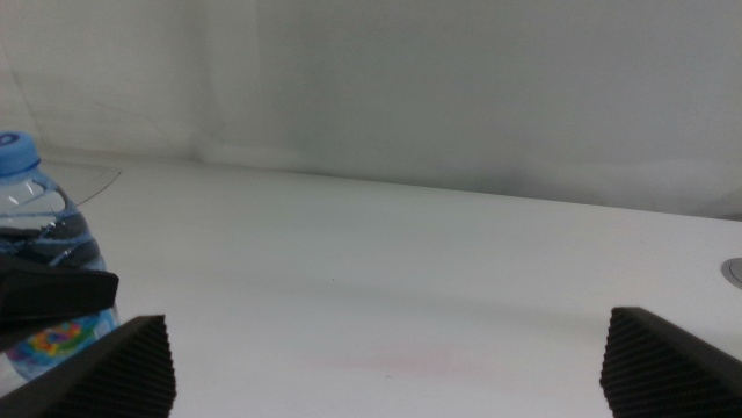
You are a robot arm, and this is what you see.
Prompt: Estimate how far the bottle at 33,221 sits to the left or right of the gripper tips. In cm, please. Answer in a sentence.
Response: Measured sideways from the fingers, the position of the bottle at 33,221 is 18.1 cm to the left.

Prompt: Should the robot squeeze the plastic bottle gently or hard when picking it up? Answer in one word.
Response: Gently

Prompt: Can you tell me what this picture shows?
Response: A mostly empty white surface in front of a plain grey wall, with a clear, blue-capped plastic bottle at the left edge and dark gripper parts in view.

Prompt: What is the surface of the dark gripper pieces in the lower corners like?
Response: They are covered in fine parallel ridges.

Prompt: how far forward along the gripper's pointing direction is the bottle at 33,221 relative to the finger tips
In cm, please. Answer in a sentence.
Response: Counting only the direction the gripper points, the bottle at 33,221 is ahead of the jaw tips by 15.1 cm.

